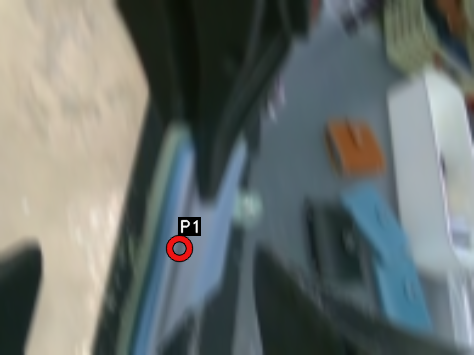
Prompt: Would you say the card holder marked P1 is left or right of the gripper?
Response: right

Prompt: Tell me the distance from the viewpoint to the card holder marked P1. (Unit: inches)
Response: 7.4

